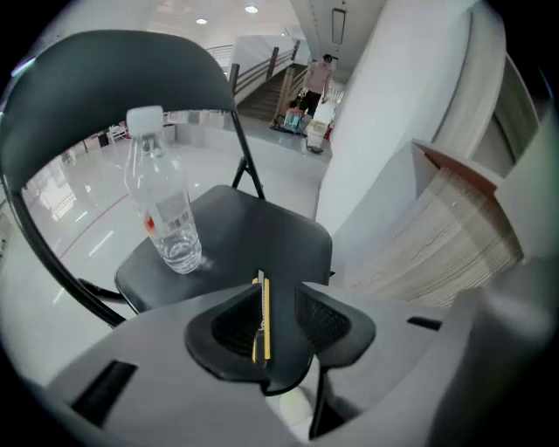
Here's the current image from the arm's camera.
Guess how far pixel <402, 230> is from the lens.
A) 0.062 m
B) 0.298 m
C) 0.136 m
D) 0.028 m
B)
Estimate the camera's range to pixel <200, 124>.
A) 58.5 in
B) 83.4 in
A)
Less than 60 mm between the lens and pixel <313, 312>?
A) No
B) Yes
A)
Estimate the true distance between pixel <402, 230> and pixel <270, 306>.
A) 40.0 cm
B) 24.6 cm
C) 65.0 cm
A)
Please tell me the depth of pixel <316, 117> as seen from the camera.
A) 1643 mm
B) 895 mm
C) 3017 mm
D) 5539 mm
C)
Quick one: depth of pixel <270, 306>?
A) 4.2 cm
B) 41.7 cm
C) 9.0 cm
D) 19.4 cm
D)
